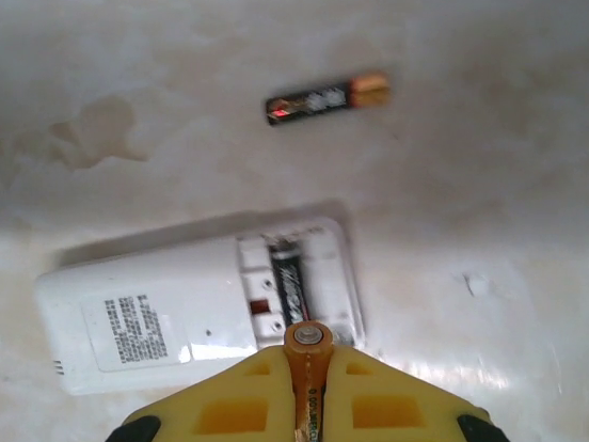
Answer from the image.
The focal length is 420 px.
How far from the camera would you say the spot at [522, 232] is? Answer: That's 14.2 cm.
How far off is the spot at [297, 35] from whoever took this picture? Answer: The depth is 14.9 cm.
What distance is the spot at [84, 109] from the camera at? Answer: Estimated at 17.2 cm.
farther from camera: the spot at [86, 74] or the spot at [561, 379]? Answer: The spot at [86, 74] is the farther one.
Guess how far the spot at [54, 440] is from the lens. Answer: It's roughly 19.9 cm from the lens.
Is the spot at [168, 369] at less than 30 cm from the camera? Yes or no? Answer: Yes.
Give the 3D distance separating the spot at [168, 369] and the spot at [84, 109]. Answer: Close to 11.0 cm.
